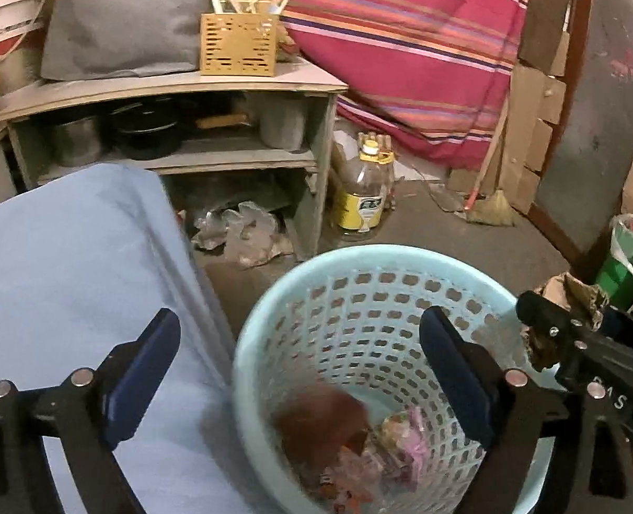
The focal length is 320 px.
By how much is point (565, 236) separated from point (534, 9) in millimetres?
1083

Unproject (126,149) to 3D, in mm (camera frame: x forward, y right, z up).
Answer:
(640, -450, 247)

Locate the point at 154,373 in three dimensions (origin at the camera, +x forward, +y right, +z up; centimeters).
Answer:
(8.7, -4.9, -3.7)

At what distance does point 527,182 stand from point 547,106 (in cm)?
39.6

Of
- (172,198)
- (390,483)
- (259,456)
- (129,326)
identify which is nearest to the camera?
(259,456)

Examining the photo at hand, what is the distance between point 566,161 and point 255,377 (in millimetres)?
1627

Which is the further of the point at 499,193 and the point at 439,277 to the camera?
the point at 499,193

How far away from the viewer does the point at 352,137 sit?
1.173m

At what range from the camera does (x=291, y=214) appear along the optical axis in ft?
3.285

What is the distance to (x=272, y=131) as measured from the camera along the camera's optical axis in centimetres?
72.5

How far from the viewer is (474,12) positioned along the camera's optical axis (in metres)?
0.843

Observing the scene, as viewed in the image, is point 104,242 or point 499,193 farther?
point 499,193

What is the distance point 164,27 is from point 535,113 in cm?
155.1

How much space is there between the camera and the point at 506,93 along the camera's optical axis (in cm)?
116.2

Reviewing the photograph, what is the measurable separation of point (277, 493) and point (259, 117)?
30.39 inches

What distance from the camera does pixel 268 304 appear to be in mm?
217

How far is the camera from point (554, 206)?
126.1 centimetres

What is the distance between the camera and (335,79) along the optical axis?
24.46 inches

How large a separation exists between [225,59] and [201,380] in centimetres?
58.9

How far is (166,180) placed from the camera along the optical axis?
2.765ft

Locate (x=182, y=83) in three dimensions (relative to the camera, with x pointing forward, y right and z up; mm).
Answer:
(501, -249, 319)

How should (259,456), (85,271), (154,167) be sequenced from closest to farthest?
(259,456)
(85,271)
(154,167)

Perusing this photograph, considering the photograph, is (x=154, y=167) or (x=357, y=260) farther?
(x=154, y=167)
